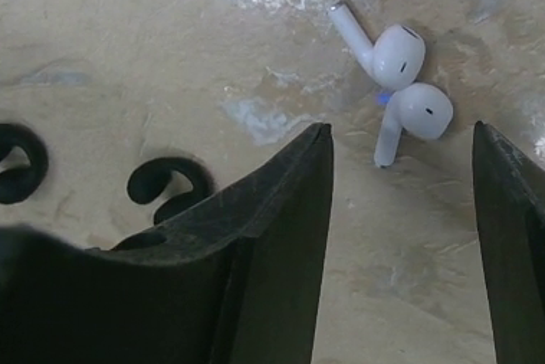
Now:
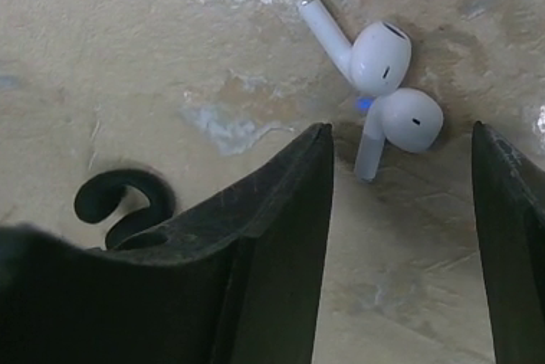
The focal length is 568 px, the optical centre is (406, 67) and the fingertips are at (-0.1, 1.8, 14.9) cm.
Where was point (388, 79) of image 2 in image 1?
[405, 74]
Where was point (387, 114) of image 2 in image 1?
[404, 106]
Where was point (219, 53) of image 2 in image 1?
[258, 53]
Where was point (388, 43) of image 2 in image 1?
[405, 44]
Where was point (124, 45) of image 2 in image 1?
[175, 46]
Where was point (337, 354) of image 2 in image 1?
[355, 334]
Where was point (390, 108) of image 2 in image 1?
[406, 100]
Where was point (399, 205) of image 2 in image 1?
[413, 191]
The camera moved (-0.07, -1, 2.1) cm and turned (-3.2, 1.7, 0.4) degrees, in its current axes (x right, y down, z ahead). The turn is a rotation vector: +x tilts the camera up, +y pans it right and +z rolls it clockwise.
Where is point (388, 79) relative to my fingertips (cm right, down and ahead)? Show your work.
In image 1: (405, 74)
Lens distortion: small
Corrected for the turn = (405, 74) rotated by (3.2, -1.7, -0.4) degrees = (388, 42)
Shift in y = 42 − 79 = -37 px
Pixels from centre = 42 − 67 = -25 px
Depth = (focal length × move down − pixels from centre × move ahead) / shift = (568 × (-1) − (-25) × 2.1) / (-37) = (-568 − (-52.5)) / (-37) = -515.5 / (-37) = 13.9 cm
Right of the camera = (x − centre x) × depth / focal length = (388 − 406) × 13.9 / 568 = -0.4 cm
Down from the camera = (y − centre y) × depth / focal length = (79 − 67) × 13.9 / 568 = 0.3 cm
Offset = (right, down, depth) − fingertips = (-0.4, 0.3, 13.9) − (-0.1, 1.8, 14.9) = (-0.3, -1.5, -1.0) cm
Would the fingertips close on that exact spot? maybe
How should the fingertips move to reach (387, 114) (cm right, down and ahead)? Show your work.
In image 1: (404, 106)
Lens distortion: small
Corrected for the turn = (404, 106) rotated by (3.2, -1.7, -0.4) degrees = (387, 74)
Shift in y = 74 − 114 = -40 px
Pixels from centre = 74 − 67 = 7 px
Depth = (focal length × move down − pixels from centre × move ahead) / shift = (568 × (-1) − 7 × 2.1) / (-40) = (-568 − 14.7) / (-40) = -582.7 / (-40) = 14.6 cm
Right of the camera = (x − centre x) × depth / focal length = (387 − 406) × 14.6 / 568 = -0.5 cm
Down from the camera = (y − centre y) × depth / focal length = (114 − 67) × 14.6 / 568 = 1.2 cm
Offset = (right, down, depth) − fingertips = (-0.5, 1.2, 14.6) − (-0.1, 1.8, 14.9) = (-0.4, -0.6, -0.3) cm
Would the fingertips close on that exact spot? yes
